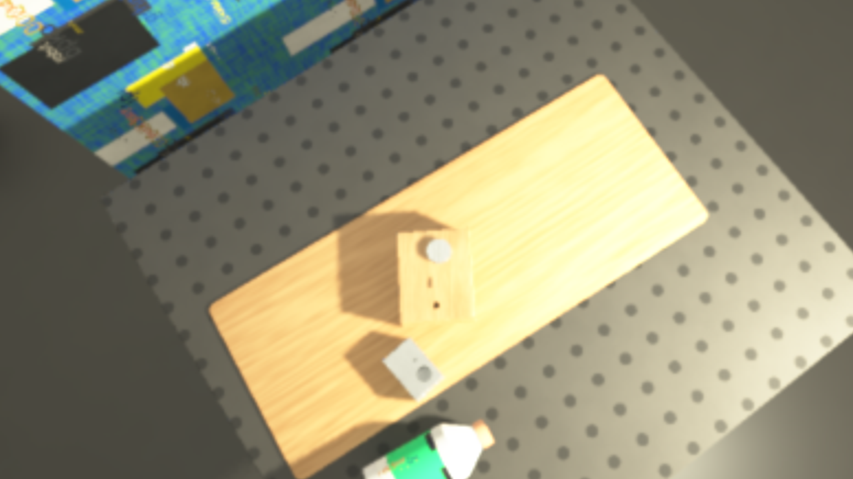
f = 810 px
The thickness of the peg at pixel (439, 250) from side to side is 3.0 centimetres.
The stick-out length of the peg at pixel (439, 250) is 0.7 centimetres.
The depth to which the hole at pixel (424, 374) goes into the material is 1.7 centimetres.
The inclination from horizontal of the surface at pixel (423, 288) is 2°.
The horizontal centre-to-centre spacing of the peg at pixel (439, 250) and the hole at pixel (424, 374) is 14.7 centimetres.
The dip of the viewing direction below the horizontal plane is 75°.
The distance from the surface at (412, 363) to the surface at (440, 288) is 9.5 centimetres.
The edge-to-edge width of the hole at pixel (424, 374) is 1.9 centimetres.
